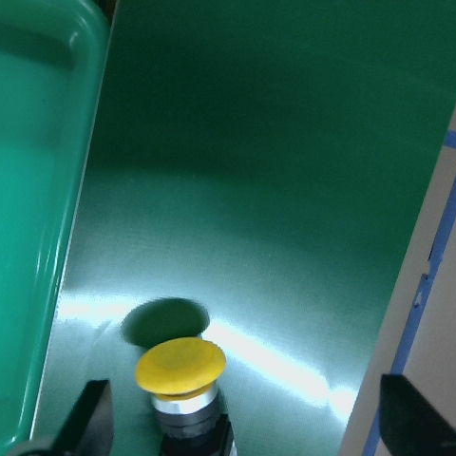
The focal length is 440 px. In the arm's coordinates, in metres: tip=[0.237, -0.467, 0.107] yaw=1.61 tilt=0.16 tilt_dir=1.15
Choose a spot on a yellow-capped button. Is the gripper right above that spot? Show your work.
Yellow-capped button: pixel (180, 366)
Where the gripper would land: (223, 339)
Offset right in the image ≈ -0.021 m
Offset up in the image ≈ -0.003 m
Image right, in the arm's axes = (cos(yaw), sin(yaw)) = (cos(1.61), sin(1.61)) = (-0.039, 0.999)
Image up, in the arm's axes = (-sin(yaw), cos(yaw)) = (-0.999, -0.039)
Move = offset right × image right + offset up × image up = -0.021 × (-0.039, 0.999) + (-0.003) × (-0.999, -0.039) = (0.004, -0.021) m
Goal = tip + move = (0.237, -0.467) + (0.004, -0.021) = (0.241, -0.488) m
Length of the move = √(0.004² + (-0.021)²) = 0.021 m
Lined up (within 0.02 m)? 0.021 ≥ 0.02, so no
